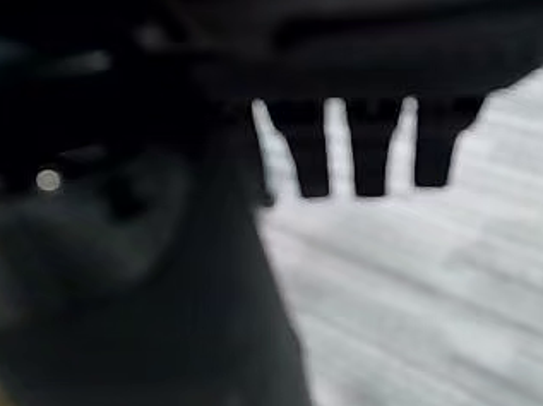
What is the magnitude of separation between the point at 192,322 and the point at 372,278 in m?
0.583

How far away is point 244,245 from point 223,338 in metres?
0.013

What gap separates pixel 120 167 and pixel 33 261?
0.015 m

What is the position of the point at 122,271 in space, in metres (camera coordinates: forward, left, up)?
(0.068, 0.018, -0.008)

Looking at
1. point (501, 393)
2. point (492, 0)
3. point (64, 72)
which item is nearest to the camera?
point (492, 0)

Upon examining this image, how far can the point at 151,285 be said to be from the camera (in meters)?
0.070

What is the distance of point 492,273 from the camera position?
22.06 inches

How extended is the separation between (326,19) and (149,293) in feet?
0.133

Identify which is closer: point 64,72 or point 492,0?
point 492,0

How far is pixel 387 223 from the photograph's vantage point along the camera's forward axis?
647 millimetres

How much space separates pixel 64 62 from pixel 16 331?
3.4 cm

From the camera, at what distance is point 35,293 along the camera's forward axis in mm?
69

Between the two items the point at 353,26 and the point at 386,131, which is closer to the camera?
the point at 353,26

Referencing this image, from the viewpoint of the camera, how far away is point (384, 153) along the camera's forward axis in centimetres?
12.1

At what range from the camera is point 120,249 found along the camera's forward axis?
0.222ft

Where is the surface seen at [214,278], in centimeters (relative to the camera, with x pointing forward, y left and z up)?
(7.4, 0.8, -1.0)

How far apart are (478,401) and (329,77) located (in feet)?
1.830

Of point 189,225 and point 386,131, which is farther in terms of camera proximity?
point 386,131

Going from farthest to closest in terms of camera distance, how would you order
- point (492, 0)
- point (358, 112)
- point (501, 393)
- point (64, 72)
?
point (501, 393) → point (358, 112) → point (64, 72) → point (492, 0)

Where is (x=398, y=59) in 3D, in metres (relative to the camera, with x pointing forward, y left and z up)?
(0.060, -0.015, 0.017)

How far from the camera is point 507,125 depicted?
1.977 ft

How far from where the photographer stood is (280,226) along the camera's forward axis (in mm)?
727

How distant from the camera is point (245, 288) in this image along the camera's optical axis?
7.9cm
